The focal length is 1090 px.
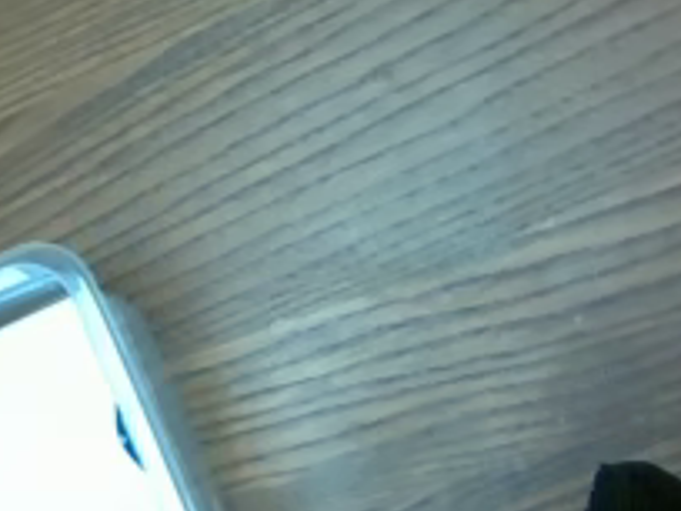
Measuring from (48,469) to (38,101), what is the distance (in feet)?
0.51

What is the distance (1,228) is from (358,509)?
6.93 inches

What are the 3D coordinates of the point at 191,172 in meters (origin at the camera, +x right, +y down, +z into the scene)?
(-0.059, -0.033, 0.433)

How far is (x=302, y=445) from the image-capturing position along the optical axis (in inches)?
16.58

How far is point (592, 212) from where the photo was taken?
41.8 cm

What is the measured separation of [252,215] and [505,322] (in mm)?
98

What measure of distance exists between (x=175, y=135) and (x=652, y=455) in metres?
0.20

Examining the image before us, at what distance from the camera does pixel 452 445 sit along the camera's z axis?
1.367ft

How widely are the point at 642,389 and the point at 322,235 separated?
0.12m

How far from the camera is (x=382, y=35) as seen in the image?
1.410 feet

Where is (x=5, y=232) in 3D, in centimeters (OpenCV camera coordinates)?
(-13.9, -0.8, 43.8)

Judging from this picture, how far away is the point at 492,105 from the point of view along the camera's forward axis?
0.42 meters

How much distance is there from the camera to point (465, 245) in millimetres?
421

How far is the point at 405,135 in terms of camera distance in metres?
0.43

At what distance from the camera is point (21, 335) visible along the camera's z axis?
0.39 m

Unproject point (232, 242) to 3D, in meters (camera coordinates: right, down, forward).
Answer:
(-0.043, -0.005, 0.429)

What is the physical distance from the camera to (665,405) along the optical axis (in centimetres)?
41.2
